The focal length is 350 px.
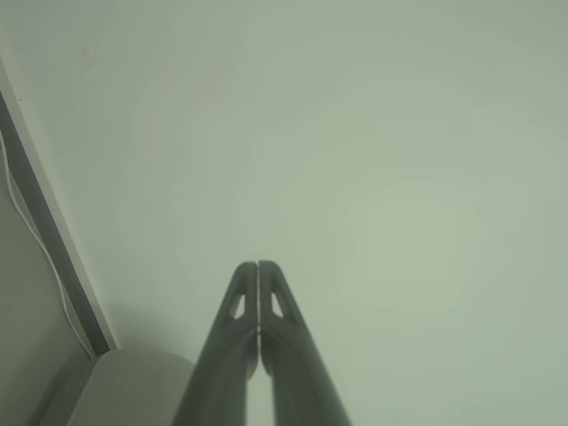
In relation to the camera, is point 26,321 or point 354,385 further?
point 354,385

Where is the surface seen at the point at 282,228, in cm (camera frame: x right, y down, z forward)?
(-0.2, 3.1, 71.1)

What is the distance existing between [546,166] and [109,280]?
907mm

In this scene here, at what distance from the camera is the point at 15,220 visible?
2.119 ft

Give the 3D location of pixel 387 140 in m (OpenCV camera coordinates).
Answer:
(0.179, -0.124, 0.630)

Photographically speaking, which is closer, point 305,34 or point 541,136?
point 305,34

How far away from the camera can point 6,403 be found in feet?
1.853

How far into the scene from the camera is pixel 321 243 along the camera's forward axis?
0.725 m

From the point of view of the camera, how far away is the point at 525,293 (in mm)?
763

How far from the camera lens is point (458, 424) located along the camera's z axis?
0.987 metres

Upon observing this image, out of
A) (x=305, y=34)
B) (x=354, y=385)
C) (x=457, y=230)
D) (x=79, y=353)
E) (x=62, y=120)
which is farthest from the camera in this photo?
(x=354, y=385)

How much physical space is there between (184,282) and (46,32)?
52.5 cm

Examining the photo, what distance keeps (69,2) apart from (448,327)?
96.8cm

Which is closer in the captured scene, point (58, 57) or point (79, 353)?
point (58, 57)

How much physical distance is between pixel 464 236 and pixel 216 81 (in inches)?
21.64

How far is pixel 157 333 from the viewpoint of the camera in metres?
0.852

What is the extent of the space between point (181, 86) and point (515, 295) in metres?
0.797

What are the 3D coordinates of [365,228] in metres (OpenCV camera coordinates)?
(0.162, 0.032, 0.707)

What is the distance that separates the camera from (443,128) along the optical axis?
0.620 meters

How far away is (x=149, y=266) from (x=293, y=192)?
36.1cm

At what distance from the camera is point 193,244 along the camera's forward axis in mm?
732

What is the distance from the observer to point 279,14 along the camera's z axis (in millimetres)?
549

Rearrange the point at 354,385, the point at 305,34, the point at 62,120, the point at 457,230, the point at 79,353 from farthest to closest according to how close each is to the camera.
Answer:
the point at 354,385
the point at 79,353
the point at 457,230
the point at 62,120
the point at 305,34
